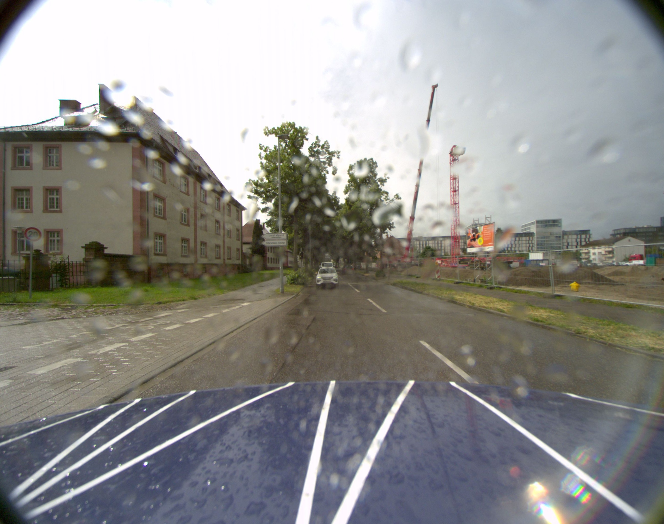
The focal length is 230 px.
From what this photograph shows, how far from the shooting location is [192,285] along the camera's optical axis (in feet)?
53.1

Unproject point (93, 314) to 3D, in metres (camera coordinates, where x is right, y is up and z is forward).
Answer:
(-8.49, -1.78, 8.26)

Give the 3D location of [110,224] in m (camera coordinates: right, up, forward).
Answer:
(-17.36, 3.17, 18.19)

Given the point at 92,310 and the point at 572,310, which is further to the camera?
the point at 92,310

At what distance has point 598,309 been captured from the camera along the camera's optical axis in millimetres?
7749

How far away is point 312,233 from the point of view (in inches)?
1569

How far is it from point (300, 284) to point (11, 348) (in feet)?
46.1

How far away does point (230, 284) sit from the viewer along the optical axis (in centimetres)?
1737

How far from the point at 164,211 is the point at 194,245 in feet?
17.7

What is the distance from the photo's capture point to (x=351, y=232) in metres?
34.6

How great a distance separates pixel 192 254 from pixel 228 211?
12.5 m

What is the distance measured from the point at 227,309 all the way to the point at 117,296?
6.91 meters

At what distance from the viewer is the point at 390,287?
1734cm

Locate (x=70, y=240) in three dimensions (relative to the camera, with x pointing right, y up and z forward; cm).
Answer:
(-2041, 188, 1813)

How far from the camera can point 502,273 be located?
43.7 m

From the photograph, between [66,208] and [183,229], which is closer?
[66,208]

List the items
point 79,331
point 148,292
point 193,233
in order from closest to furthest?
point 79,331, point 148,292, point 193,233

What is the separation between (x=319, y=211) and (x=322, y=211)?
475 millimetres

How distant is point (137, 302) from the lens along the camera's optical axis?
32.9 ft

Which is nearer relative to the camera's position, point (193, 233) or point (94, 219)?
point (94, 219)

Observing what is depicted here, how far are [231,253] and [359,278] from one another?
838 inches

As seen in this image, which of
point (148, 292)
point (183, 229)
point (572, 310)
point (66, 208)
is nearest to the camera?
point (572, 310)

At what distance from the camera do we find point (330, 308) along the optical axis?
8.93 meters
